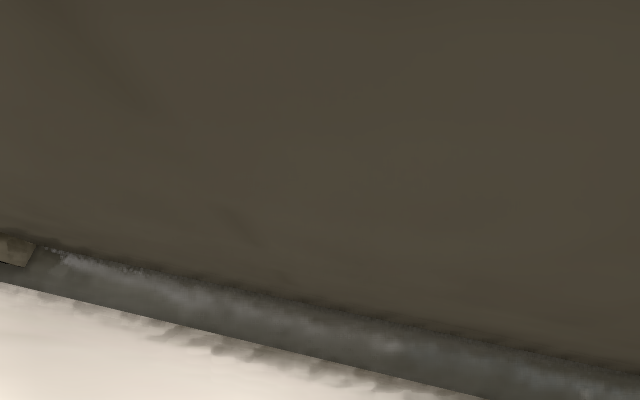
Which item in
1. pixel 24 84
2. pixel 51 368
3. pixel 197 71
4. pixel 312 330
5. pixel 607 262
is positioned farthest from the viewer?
pixel 312 330

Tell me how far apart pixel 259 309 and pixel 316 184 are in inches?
49.32

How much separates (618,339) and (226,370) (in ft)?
3.012

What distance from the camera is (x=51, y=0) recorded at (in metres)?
0.225

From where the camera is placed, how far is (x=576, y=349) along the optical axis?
41.89 inches

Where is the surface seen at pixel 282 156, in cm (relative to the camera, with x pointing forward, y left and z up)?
(34.9, 3.7, 4.3)

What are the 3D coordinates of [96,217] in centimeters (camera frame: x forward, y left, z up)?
(81.5, 51.9, -4.1)

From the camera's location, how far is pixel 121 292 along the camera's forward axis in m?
1.595

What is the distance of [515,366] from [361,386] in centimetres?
115.6

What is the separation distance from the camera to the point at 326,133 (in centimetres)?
29.5

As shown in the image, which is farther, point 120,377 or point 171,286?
point 171,286

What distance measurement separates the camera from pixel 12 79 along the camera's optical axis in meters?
0.326

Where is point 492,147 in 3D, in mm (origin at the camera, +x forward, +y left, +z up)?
(264, -130, 40)

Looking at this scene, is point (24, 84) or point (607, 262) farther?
point (607, 262)

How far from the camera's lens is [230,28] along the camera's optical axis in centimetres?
21.4

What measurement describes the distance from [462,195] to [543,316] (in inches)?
23.15

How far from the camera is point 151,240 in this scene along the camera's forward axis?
3.062 ft

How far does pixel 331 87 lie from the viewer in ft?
0.796

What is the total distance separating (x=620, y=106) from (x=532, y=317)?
725 mm

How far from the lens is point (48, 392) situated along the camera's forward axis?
129 millimetres

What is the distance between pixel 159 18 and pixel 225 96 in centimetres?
7.2

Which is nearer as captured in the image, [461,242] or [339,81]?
[339,81]

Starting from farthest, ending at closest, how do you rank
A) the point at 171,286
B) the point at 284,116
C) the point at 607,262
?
the point at 171,286
the point at 607,262
the point at 284,116
